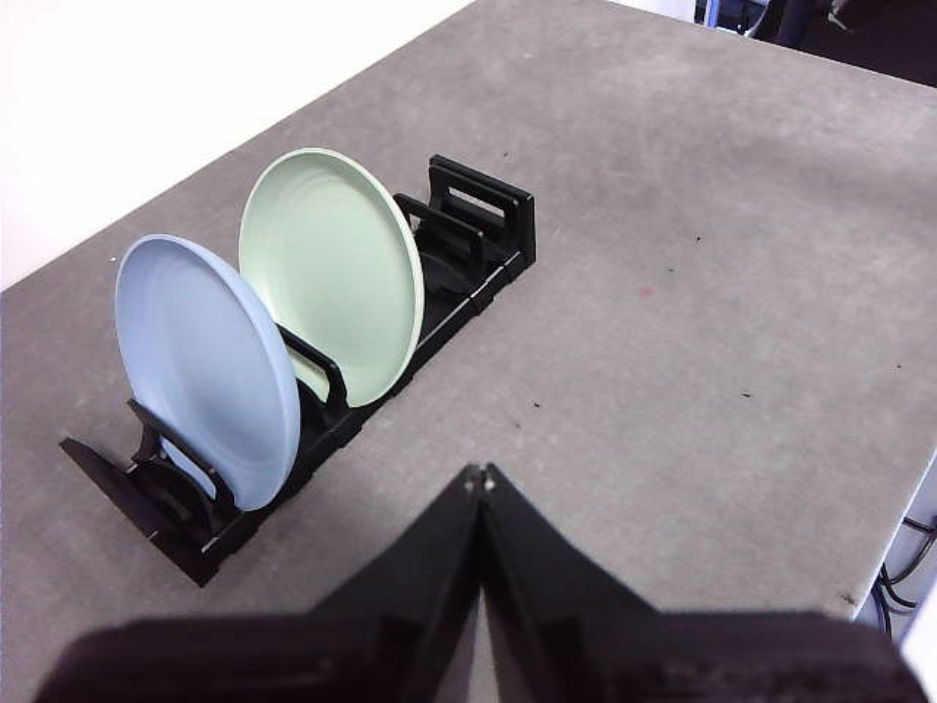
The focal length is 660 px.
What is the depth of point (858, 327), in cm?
55.5
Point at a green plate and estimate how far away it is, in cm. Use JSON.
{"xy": [327, 249], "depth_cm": 52.8}
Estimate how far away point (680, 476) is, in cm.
48.6
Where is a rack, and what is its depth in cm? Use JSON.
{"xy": [473, 235], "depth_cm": 56.7}
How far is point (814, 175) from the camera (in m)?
0.683
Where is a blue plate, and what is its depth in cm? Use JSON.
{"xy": [202, 350], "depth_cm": 48.8}
